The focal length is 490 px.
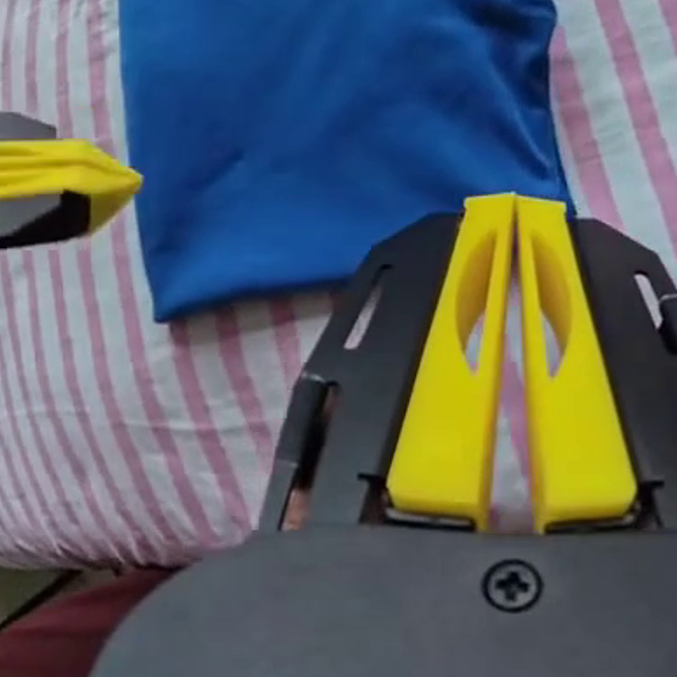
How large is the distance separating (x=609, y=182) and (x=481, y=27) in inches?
4.59

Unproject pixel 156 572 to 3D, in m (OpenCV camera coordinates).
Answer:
(-0.177, 0.215, 0.437)

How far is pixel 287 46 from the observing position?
0.879ft

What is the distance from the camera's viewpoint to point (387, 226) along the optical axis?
0.271m

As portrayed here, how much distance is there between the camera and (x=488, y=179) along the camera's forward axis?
0.803ft

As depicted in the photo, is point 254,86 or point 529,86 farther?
point 254,86

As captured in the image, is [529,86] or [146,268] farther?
[146,268]

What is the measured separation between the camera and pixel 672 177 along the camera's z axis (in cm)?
22.1

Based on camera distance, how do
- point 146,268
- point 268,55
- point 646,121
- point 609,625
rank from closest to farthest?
point 609,625 < point 646,121 < point 268,55 < point 146,268

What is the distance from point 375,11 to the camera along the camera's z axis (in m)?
0.243

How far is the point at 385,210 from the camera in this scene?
0.888 ft

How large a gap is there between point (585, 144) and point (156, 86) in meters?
0.279

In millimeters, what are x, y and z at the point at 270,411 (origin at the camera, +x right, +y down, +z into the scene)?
(-45, 47, 326)

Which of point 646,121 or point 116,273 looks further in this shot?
point 116,273

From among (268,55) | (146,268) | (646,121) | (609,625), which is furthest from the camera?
(146,268)

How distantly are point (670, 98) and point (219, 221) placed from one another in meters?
0.287

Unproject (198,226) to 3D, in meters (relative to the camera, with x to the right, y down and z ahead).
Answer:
(-0.091, -0.066, 0.311)

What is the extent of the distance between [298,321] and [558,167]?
18.0 cm

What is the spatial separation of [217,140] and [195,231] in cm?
5.8

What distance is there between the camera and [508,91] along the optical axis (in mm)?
229

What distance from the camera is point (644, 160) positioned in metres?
0.226

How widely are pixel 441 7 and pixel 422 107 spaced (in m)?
0.059

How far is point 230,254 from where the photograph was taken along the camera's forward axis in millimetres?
304
